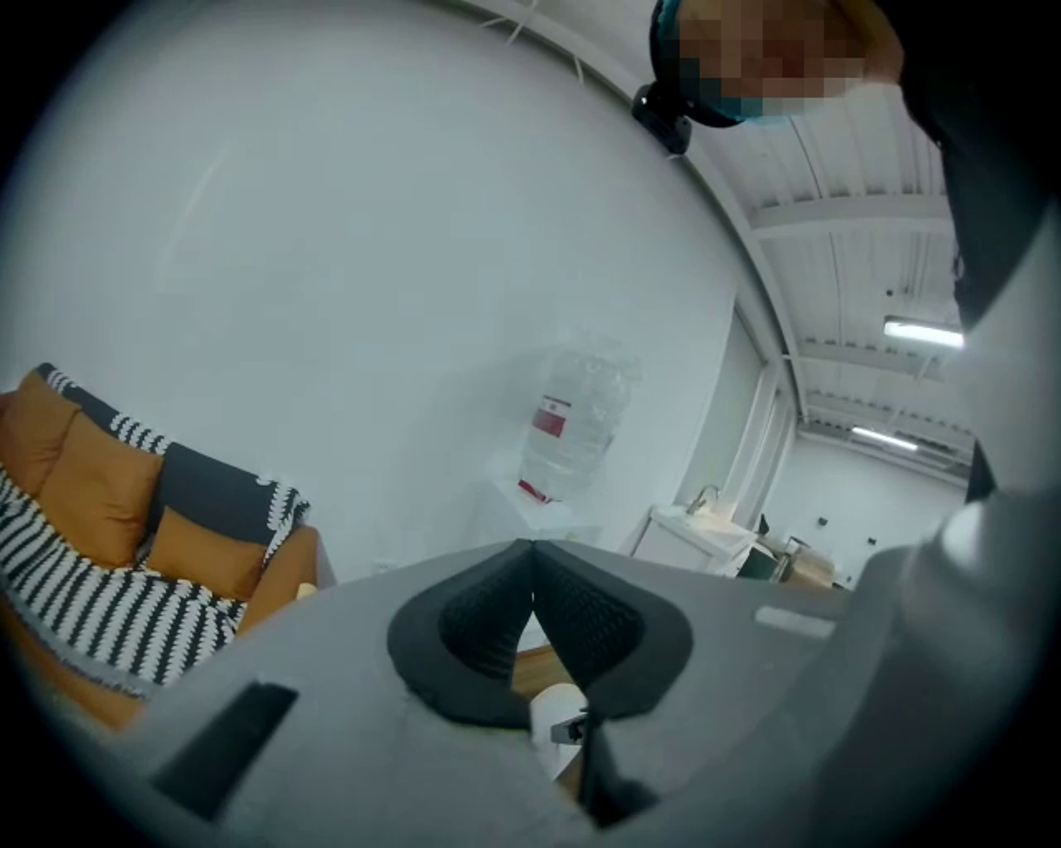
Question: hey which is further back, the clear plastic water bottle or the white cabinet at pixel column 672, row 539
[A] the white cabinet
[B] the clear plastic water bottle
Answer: A

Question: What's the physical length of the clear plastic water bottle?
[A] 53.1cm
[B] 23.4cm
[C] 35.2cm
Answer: A

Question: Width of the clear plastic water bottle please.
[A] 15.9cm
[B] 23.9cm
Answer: B

